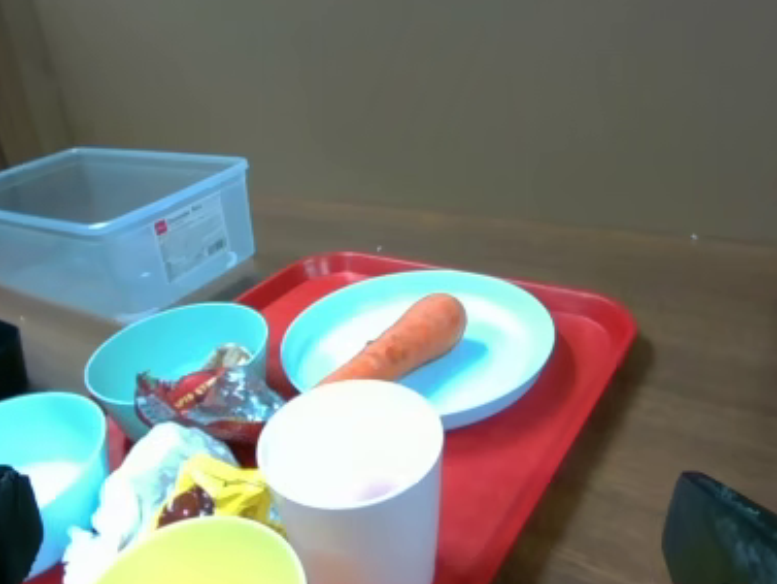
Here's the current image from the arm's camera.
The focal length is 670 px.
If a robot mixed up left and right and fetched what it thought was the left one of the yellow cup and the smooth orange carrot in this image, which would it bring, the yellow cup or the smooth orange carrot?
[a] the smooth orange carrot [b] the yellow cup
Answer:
[a]
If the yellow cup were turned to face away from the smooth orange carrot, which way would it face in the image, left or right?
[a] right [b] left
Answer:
[b]
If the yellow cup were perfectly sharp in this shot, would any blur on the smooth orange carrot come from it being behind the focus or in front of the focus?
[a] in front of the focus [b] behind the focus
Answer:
[b]
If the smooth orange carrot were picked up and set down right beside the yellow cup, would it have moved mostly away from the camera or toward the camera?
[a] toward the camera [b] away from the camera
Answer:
[a]
